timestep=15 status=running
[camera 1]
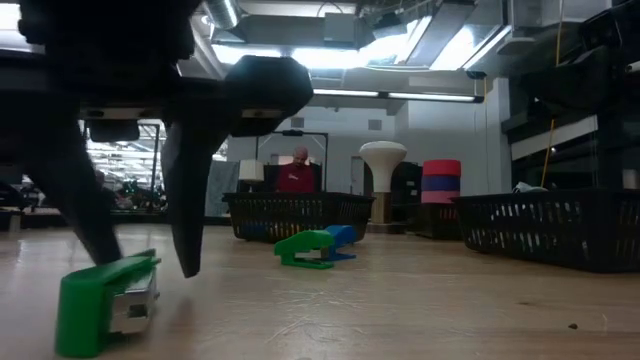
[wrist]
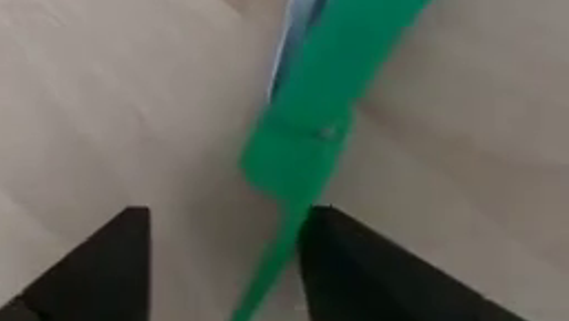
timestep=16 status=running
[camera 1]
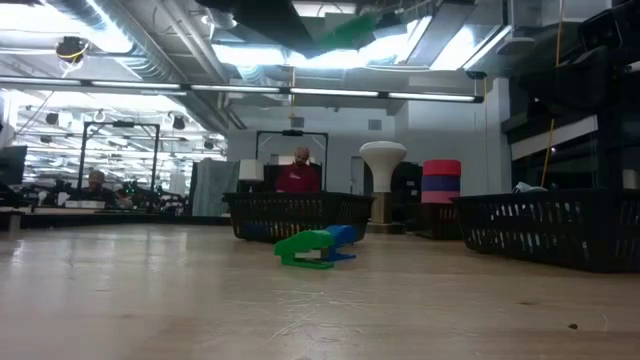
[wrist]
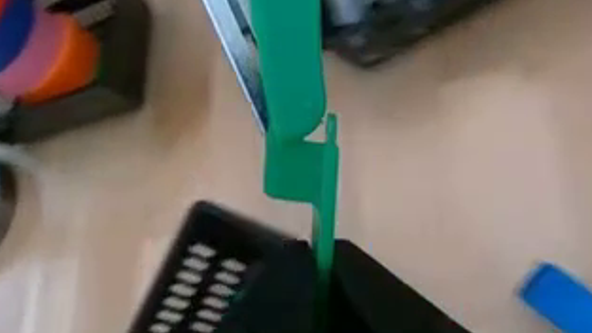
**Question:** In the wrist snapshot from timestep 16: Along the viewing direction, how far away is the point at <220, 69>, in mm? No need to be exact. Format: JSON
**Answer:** {"estimate_mm": 395}

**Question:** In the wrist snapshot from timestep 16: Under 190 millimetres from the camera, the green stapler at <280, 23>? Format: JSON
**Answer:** {"estimate": true}

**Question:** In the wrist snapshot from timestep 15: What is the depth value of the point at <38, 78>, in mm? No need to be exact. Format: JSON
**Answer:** {"estimate_mm": 114}

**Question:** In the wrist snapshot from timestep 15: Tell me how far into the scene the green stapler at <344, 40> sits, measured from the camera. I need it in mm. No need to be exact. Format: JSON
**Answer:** {"estimate_mm": 106}

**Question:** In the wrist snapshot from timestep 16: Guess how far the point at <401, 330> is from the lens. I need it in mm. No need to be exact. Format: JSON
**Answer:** {"estimate_mm": 72}

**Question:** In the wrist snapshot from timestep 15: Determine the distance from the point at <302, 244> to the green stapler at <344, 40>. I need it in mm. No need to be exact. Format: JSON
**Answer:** {"estimate_mm": 31}

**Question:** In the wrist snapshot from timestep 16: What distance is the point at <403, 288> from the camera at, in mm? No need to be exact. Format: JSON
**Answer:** {"estimate_mm": 86}

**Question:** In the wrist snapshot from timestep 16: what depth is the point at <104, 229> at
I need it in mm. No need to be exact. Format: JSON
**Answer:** {"estimate_mm": 387}

